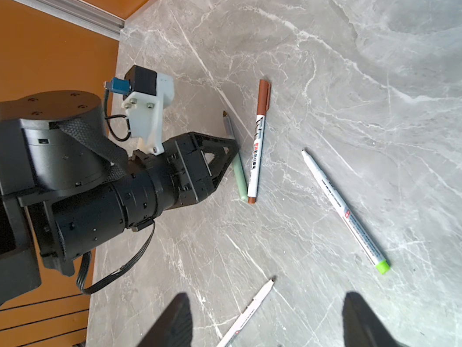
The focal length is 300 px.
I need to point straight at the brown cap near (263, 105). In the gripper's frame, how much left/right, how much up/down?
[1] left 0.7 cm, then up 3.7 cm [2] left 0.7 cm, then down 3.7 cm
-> 2
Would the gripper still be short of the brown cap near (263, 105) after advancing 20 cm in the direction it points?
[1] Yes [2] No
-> 1
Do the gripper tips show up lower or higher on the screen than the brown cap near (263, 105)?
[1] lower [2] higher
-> 1
